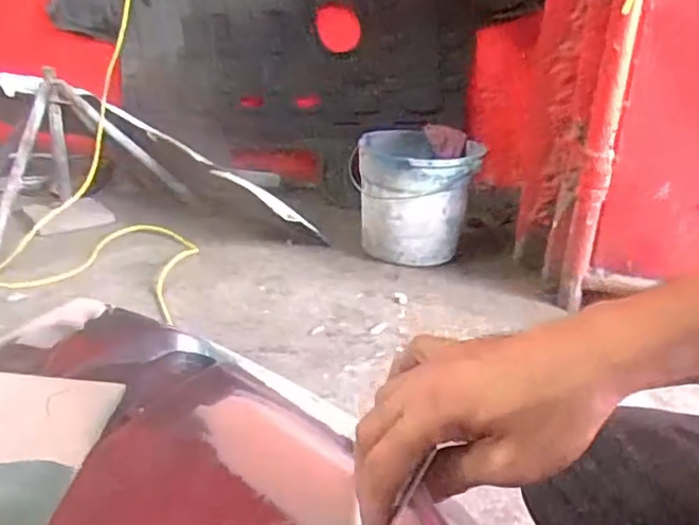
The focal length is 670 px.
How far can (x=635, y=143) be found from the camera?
112.3cm

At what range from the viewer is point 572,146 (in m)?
1.279

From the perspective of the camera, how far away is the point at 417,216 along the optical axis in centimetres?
134.2

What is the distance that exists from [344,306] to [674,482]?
812mm

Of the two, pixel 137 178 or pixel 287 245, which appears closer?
pixel 287 245

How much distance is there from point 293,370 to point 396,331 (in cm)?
20.8

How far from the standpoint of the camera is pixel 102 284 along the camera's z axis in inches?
50.36

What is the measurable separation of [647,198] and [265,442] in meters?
0.919

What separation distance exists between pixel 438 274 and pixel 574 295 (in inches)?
10.68

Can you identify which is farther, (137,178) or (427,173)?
(137,178)

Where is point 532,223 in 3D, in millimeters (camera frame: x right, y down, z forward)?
(375, -79, 1371)

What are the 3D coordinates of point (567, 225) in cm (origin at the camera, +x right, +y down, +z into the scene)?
(40.6, -6.8, 124.4)

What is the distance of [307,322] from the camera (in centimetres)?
115.8

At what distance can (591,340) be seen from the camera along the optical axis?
13.60 inches

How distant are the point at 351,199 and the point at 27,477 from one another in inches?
60.50

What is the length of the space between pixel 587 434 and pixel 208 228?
1.315 meters

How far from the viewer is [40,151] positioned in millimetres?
2105

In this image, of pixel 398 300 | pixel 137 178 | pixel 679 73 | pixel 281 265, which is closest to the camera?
pixel 679 73

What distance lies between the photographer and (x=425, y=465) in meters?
0.352

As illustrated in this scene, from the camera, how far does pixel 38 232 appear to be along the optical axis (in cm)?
155.2

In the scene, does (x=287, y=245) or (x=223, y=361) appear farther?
(x=287, y=245)

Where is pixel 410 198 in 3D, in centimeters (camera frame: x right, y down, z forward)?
(12.1, -12.7, 132.3)

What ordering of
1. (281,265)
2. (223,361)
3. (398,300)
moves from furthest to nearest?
(281,265)
(398,300)
(223,361)
